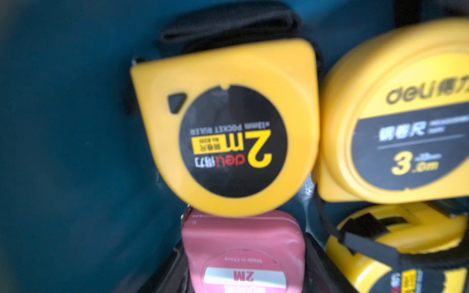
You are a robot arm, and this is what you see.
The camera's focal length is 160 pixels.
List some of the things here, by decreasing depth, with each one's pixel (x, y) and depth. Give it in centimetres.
- yellow tape measure: [416, 227], 6.6 cm
- yellow tape measure: [233, 131], 5.2 cm

